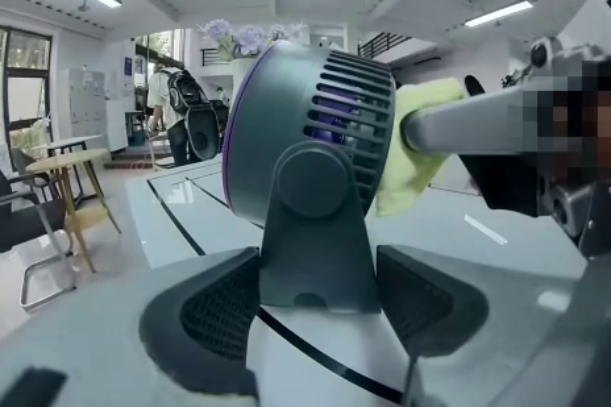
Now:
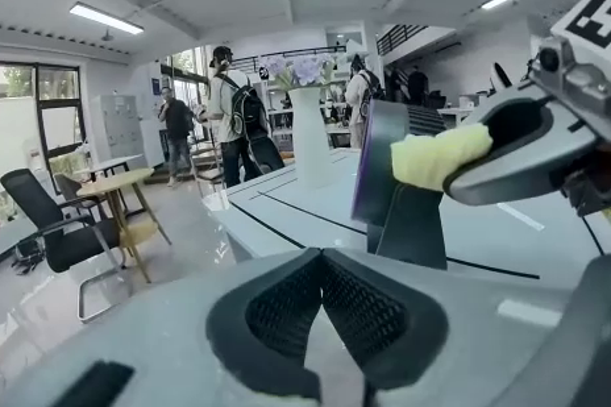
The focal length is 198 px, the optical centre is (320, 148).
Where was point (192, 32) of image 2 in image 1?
[172, 13]
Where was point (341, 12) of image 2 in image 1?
[326, 12]
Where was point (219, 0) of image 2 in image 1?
out of view
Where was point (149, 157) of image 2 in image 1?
[112, 139]
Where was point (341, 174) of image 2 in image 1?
hidden
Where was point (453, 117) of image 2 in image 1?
hidden
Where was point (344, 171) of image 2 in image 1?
hidden
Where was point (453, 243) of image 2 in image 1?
hidden
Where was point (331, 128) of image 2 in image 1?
hidden
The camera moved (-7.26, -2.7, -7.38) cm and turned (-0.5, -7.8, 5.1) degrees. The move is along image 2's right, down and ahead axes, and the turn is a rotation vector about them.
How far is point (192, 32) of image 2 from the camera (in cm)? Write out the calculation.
In image 1: (172, 13)
Lens distortion: too large to triangulate
Estimated depth ≈ 302.3 cm
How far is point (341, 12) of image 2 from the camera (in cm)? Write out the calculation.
In image 1: (326, 12)
Lens distortion: too large to triangulate
Estimated depth ≈ 340.7 cm
